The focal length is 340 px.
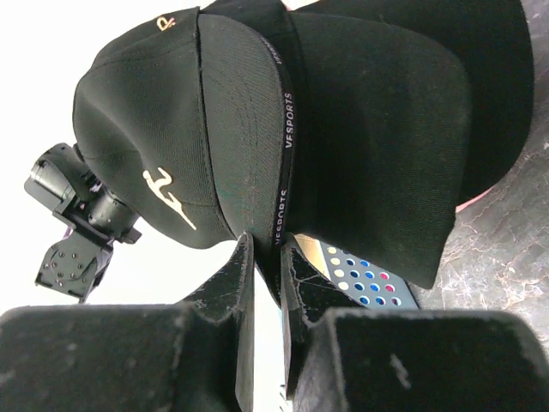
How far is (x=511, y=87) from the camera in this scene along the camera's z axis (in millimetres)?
192

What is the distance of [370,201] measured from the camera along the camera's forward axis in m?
0.187

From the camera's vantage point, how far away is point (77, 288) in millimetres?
378

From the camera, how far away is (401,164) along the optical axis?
6.90 inches

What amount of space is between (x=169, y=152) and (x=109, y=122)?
52 mm

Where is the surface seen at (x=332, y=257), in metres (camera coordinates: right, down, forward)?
(0.056, 0.048, 0.321)

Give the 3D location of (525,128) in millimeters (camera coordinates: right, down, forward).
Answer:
(148, -47, 196)

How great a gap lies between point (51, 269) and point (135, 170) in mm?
242

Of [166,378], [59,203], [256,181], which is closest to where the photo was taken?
[166,378]

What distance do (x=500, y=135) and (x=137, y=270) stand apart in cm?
79.6

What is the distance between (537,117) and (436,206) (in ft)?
0.330

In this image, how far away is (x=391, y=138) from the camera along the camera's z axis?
17.5 centimetres

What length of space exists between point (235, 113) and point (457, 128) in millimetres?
108

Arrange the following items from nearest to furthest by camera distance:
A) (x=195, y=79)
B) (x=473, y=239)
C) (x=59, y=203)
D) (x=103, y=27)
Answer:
(x=195, y=79) → (x=473, y=239) → (x=59, y=203) → (x=103, y=27)

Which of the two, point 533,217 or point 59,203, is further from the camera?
point 59,203

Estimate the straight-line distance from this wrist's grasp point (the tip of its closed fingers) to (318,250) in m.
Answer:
0.181

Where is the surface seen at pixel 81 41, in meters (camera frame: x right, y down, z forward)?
(-0.376, -0.323, 0.648)

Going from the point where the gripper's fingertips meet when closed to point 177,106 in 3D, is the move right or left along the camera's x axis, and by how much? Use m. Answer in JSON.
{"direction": "left", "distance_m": 0.049}

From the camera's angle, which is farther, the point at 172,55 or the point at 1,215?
the point at 1,215

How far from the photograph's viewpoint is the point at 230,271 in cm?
9.8

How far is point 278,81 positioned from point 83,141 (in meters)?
0.157

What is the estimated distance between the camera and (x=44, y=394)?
2.9 cm

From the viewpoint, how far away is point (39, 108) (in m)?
0.696

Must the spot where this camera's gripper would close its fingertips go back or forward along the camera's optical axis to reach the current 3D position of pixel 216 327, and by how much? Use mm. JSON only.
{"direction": "back", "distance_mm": 110}

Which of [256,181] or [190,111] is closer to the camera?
[256,181]

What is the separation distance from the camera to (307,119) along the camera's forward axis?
0.599ft

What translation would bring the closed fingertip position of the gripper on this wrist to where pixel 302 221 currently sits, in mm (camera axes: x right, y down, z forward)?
(18, -8, 43)
